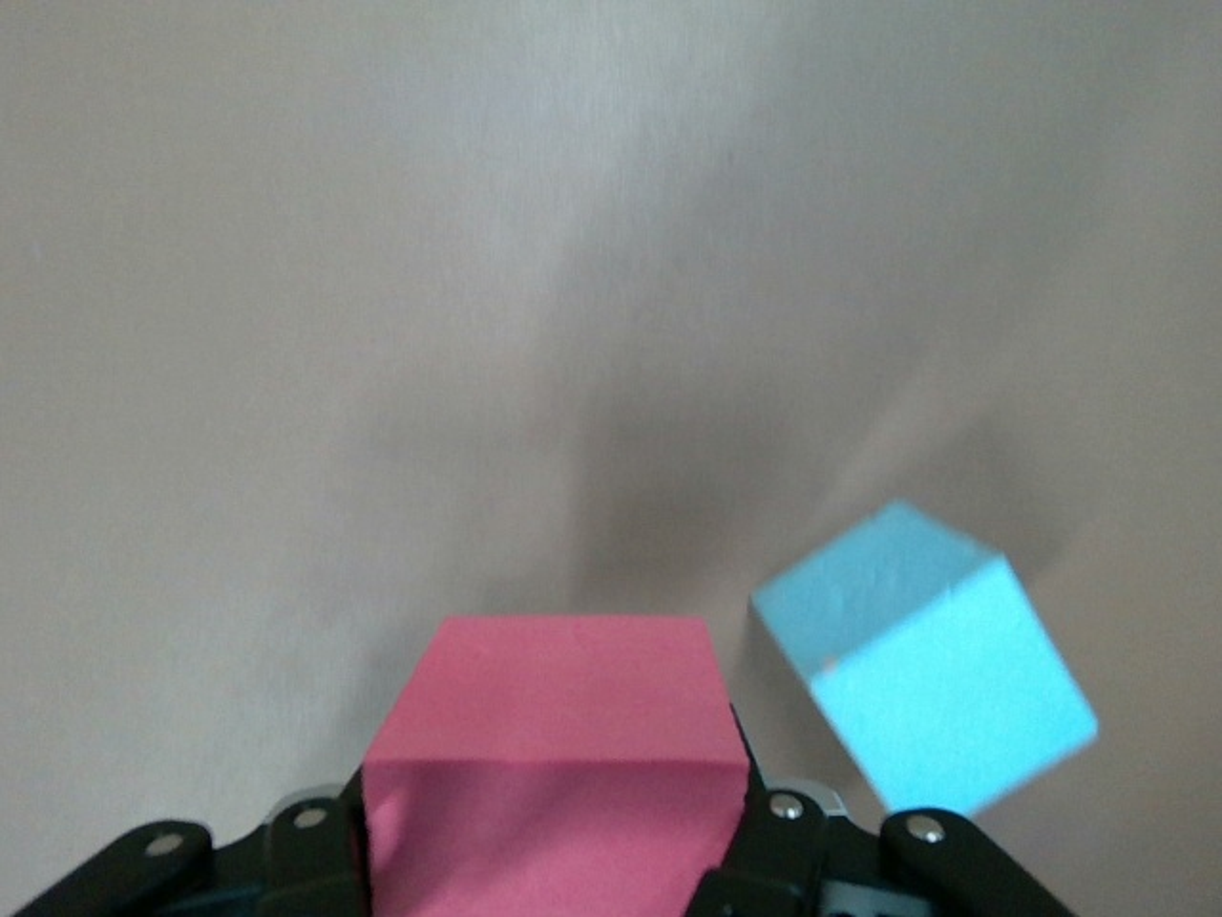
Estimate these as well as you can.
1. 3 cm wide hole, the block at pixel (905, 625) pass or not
No.
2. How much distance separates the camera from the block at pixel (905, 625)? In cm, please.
About 19.0 cm.
